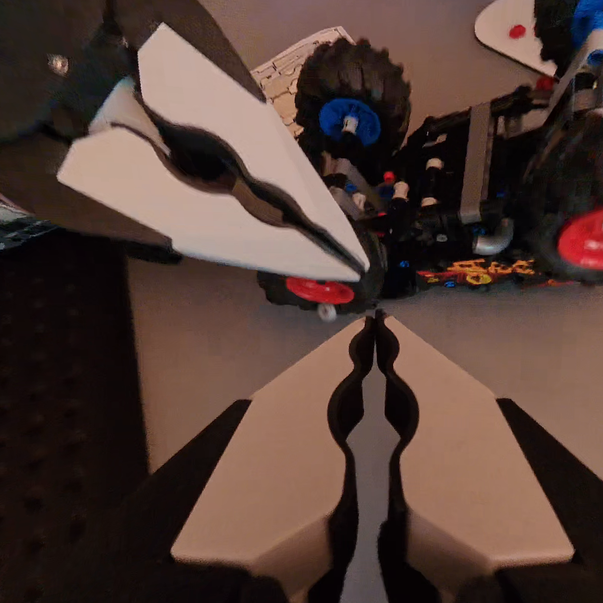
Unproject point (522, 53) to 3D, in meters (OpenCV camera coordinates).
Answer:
(0.154, -0.166, 0.293)

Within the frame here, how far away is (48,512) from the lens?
225 mm

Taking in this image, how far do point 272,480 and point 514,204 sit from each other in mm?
118

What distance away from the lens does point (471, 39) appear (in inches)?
12.79

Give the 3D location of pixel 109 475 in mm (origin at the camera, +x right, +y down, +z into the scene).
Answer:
(-95, 92, 227)

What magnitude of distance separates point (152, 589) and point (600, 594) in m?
0.06

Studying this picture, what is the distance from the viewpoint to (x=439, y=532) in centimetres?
6.0

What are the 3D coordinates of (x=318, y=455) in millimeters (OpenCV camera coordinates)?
(4, 30, 78)

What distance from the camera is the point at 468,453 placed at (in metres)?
0.07

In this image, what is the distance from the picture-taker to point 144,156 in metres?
0.16

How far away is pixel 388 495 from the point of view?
0.584ft

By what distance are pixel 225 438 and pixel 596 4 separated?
0.572 feet

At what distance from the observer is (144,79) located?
163mm

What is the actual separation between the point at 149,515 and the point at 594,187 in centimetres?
12.4

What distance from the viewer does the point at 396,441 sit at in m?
0.19

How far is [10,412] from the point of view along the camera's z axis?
271 millimetres
